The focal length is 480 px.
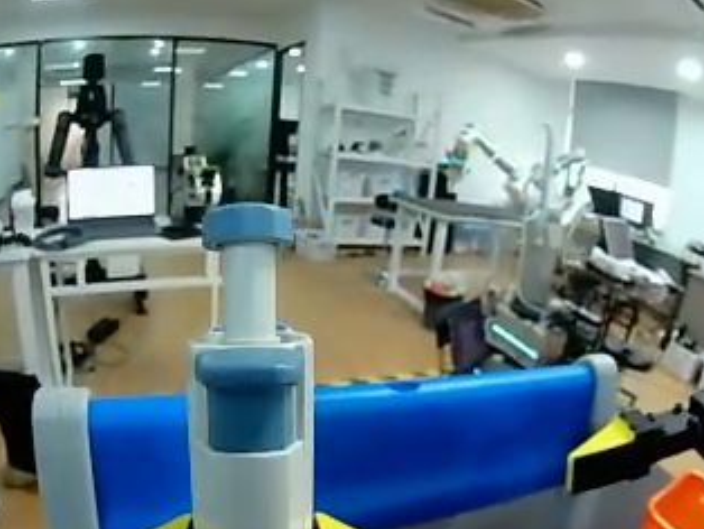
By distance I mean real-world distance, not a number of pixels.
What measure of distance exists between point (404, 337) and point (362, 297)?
27.17 inches

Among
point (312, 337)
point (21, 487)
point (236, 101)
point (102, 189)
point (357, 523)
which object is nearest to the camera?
point (357, 523)

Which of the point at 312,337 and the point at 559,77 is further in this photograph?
the point at 559,77

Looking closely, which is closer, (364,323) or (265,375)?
(265,375)

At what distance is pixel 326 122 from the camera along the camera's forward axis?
460.6 centimetres

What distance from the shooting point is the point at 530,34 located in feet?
13.24

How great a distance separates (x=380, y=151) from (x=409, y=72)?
939 millimetres

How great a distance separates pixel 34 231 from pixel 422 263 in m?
3.68

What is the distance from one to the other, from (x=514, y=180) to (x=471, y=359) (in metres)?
1.42

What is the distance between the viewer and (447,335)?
1.56m

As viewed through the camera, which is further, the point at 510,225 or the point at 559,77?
the point at 559,77

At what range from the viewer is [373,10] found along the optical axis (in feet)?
14.64

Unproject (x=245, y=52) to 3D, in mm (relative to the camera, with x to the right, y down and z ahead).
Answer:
(-1167, -2648, 5369)

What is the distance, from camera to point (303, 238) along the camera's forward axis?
171.83 inches

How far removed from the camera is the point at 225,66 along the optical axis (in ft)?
17.43

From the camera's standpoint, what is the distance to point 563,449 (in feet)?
0.78

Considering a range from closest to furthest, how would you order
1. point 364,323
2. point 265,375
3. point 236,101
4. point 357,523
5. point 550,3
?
1. point 265,375
2. point 357,523
3. point 364,323
4. point 550,3
5. point 236,101

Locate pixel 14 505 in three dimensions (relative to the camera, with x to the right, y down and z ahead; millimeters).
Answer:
(-1088, 775, 1123)

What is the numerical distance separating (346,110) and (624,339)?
3.20m

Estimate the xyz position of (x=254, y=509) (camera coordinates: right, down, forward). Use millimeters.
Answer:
(-15, 41, 71)

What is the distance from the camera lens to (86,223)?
5.241 ft

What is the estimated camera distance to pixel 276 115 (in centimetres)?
569.5

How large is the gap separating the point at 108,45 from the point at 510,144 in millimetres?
4837
